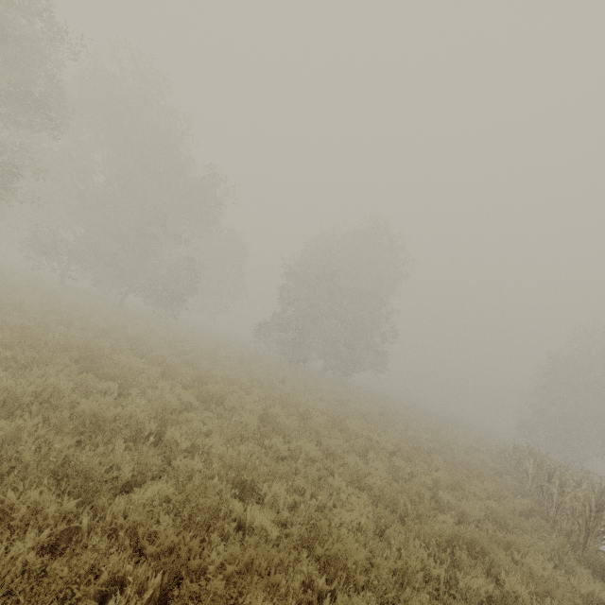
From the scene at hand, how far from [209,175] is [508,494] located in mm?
27611

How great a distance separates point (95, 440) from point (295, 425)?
5.33 meters

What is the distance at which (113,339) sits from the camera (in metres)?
11.7

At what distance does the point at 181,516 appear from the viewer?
12.6 ft

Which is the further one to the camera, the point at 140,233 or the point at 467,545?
the point at 140,233

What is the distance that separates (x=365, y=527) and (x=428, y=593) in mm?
1138

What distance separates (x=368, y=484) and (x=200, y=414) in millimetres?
4390

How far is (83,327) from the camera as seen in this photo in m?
12.7

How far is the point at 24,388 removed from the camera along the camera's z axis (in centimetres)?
534

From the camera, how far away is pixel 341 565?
12.6ft

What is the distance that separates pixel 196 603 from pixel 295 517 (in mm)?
2260

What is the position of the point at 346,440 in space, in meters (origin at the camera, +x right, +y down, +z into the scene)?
(1.49, 4.69, 10.24)

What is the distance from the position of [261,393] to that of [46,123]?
49.3 feet

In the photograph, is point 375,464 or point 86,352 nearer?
point 375,464

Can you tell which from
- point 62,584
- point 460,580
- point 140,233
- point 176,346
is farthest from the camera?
point 140,233

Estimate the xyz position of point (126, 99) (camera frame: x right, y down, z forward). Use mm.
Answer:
(-13687, -15742, 23484)

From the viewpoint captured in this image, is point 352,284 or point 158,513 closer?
point 158,513

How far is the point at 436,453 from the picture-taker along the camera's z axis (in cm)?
1262

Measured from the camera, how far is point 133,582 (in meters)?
2.82

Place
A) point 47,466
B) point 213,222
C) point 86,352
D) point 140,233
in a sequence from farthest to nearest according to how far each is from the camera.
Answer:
point 213,222, point 140,233, point 86,352, point 47,466

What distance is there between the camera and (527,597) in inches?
176

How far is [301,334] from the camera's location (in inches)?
1033
